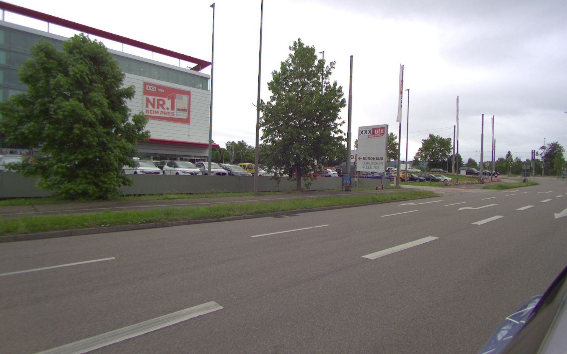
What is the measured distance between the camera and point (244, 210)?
10827 mm

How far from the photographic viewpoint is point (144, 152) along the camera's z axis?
225 ft

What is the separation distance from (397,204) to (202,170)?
1563 centimetres

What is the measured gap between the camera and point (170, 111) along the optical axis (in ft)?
237

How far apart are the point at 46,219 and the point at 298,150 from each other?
12.6 metres

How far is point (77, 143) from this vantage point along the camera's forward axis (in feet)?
39.4

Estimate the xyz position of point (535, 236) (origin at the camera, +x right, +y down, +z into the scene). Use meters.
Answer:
(6.32, 1.49, 7.25)

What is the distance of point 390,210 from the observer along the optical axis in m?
12.6

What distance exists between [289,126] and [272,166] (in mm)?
2839

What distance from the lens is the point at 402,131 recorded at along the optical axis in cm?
2766

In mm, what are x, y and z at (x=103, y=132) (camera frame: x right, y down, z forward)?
(-7986, -1799, 13304)

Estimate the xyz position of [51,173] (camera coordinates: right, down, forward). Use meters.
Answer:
(-9.13, -0.02, 11.75)

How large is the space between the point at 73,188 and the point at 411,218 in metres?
12.6

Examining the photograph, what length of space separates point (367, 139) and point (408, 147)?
18.6 metres

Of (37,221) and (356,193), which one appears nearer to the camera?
(37,221)

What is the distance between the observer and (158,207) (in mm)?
10112

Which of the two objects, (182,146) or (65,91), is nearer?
(65,91)

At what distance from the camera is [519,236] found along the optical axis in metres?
7.22

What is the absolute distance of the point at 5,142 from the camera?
10.8 meters

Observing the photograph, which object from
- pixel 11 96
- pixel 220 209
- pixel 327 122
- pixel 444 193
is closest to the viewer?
pixel 220 209

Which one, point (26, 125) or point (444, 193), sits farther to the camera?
point (444, 193)

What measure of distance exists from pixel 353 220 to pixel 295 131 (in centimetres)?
978

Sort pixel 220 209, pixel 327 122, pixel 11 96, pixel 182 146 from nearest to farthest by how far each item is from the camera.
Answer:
pixel 220 209 → pixel 11 96 → pixel 327 122 → pixel 182 146
